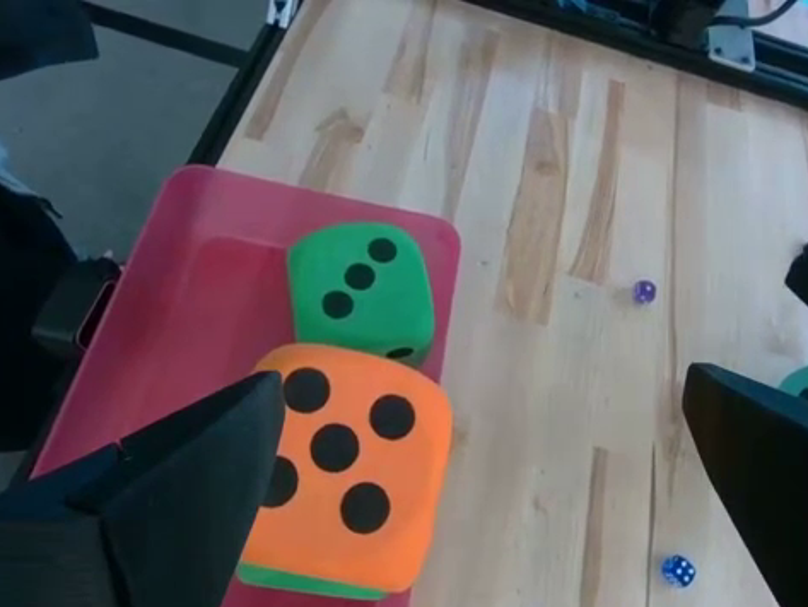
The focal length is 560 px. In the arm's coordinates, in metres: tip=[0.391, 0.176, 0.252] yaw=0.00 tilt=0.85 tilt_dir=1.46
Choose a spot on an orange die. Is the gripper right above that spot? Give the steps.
Orange die: pixel (347, 513)
Spot straight below the gripper: (439, 489)
Error right in the picture ≈ -0.031 m
Error up in the picture ≈ -0.010 m
Picture right, in the arm's axes = (cos(yaw), sin(yaw)) = (cos(0.00), sin(0.00)) = (1.000, 0.000)
Picture up, in the arm's axes = (-sin(yaw), cos(yaw)) = (0.000, 1.000)
Move = error right * picture right + error up * picture up = -0.031 * (1.000, 0.000) + (-0.010) * (0.000, 1.000) = (-0.031, -0.010) m
Target = tip + move = (0.391, 0.176) + (-0.031, -0.010) = (0.360, 0.166) m
Distance to move = sqrt((-0.031)^2 + (-0.010)^2) = 0.033 m
Lined up (within 0.02 m)? 0.033 >= 0.02, so no
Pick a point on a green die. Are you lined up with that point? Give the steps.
Green die: pixel (357, 274)
Spot straight below the gripper: (439, 489)
Error right in the picture ≈ -0.039 m
Error up in the picture ≈ 0.126 m
Picture right, in the arm's axes = (cos(yaw), sin(yaw)) = (cos(0.00), sin(0.00)) = (1.000, 0.000)
Picture up, in the arm's axes = (-sin(yaw), cos(yaw)) = (0.000, 1.000)
Move = error right * picture right + error up * picture up = -0.039 * (1.000, 0.000) + 0.126 * (0.000, 1.000) = (-0.039, 0.126) m
Target = tip + move = (0.391, 0.176) + (-0.039, 0.126) = (0.352, 0.302) m
Distance to move = sqrt((-0.039)^2 + 0.126^2) = 0.132 m
Lined up (within 0.02 m)? 0.132 >= 0.02, so no
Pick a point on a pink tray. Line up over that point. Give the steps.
Pink tray: pixel (199, 317)
Spot straight below the gripper: (439, 489)
Error right in the picture ≈ -0.145 m
Error up in the picture ≈ 0.129 m
Picture right, in the arm's axes = (cos(yaw), sin(yaw)) = (cos(0.00), sin(0.00)) = (1.000, 0.000)
Picture up, in the arm's axes = (-sin(yaw), cos(yaw)) = (0.000, 1.000)
Move = error right * picture right + error up * picture up = -0.145 * (1.000, 0.000) + 0.129 * (0.000, 1.000) = (-0.145, 0.129) m
Target = tip + move = (0.391, 0.176) + (-0.145, 0.129) = (0.246, 0.305) m
Distance to move = sqrt((-0.145)^2 + 0.129^2) = 0.194 m
Lined up already (within 0.02 m)? 0.194 >= 0.02, so no
